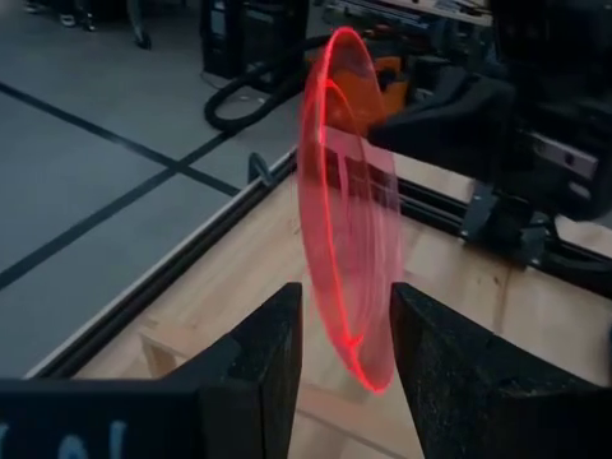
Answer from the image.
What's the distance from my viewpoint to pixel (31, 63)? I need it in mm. 3095 mm
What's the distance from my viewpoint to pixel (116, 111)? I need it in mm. 2691 mm
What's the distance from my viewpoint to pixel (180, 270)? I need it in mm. 542 mm
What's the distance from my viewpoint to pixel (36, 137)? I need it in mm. 2368 mm
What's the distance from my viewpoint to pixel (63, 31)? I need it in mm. 3618 mm
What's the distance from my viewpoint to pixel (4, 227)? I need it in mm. 1813 mm
